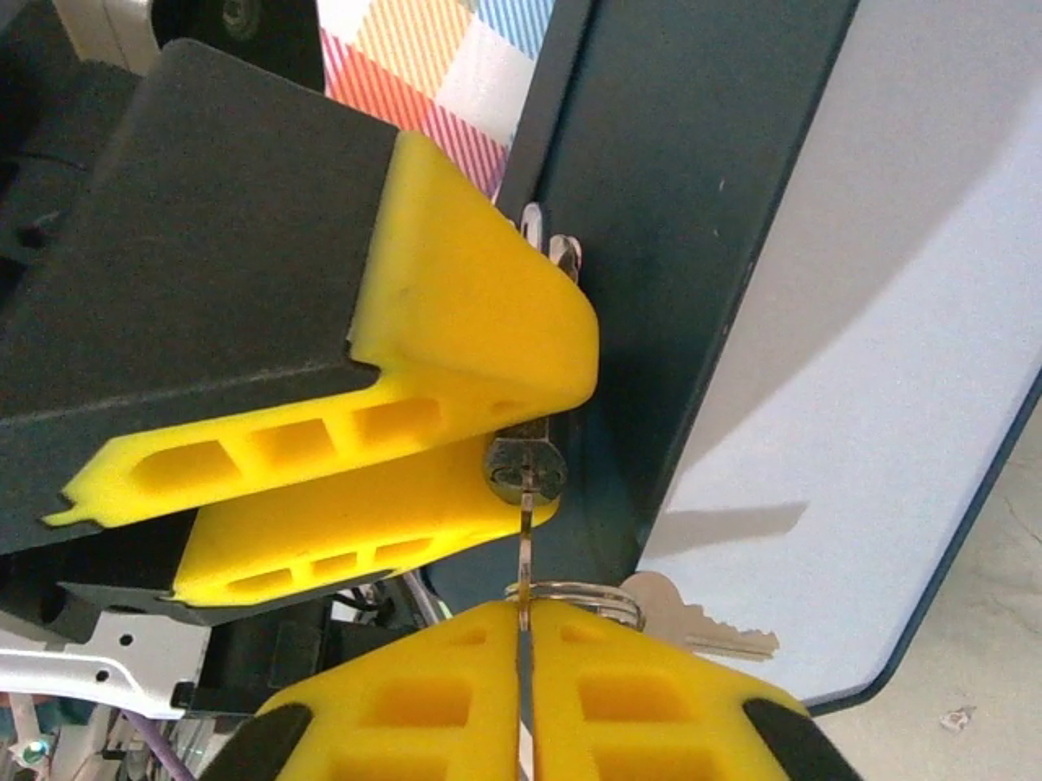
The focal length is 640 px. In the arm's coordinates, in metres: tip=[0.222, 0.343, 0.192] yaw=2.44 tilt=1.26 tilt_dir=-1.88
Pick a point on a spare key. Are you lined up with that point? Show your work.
Spare key: at (704, 632)
Spot straight below the gripper: (523, 633)
Offset right in the picture ≈ 0.009 m
Offset up in the picture ≈ 0.004 m
Picture right, in the arm's axes = (cos(yaw), sin(yaw)) = (cos(2.44), sin(2.44)) = (-0.764, 0.645)
Picture up, in the arm's axes = (-sin(yaw), cos(yaw)) = (-0.645, -0.764)
Move = offset right × picture right + offset up × picture up = 0.009 × (-0.764, 0.645) + 0.004 × (-0.645, -0.764) = (-0.009, 0.003) m
New position = tip + move = (0.222, 0.343) + (-0.009, 0.003) = (0.213, 0.346) m
Distance to move = √((-0.009)² + 0.003²) = 0.009 m
Lined up (within 0.02 m)? 0.009 < 0.02, so yes
